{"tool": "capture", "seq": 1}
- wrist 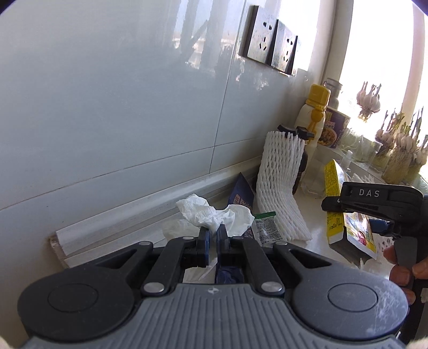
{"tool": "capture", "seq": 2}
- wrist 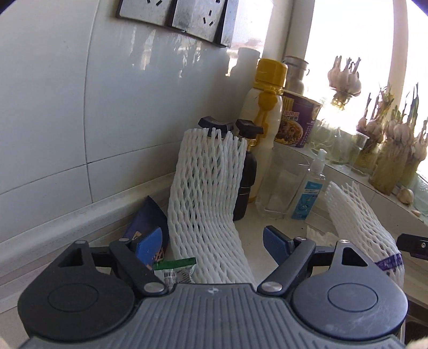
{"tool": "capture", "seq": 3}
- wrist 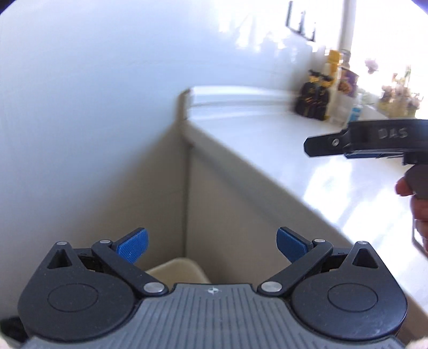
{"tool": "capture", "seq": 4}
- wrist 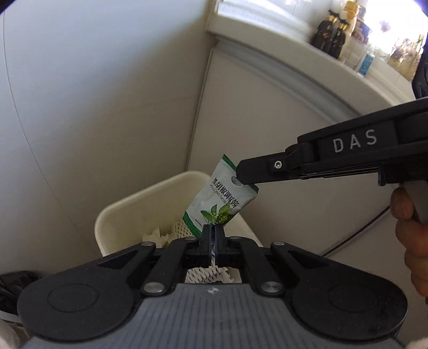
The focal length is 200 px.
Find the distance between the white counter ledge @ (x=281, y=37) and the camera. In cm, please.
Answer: 17.1
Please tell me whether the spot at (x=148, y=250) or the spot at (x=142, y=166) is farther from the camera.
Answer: spot at (x=142, y=166)
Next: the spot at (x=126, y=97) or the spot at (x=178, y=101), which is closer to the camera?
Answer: spot at (x=126, y=97)
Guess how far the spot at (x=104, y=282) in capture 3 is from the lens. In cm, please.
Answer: 5.1
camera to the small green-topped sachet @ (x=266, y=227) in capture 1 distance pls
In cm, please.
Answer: 28.7
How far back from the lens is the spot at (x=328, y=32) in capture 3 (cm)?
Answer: 44.0
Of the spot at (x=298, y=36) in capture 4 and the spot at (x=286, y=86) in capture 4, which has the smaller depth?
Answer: spot at (x=286, y=86) in capture 4
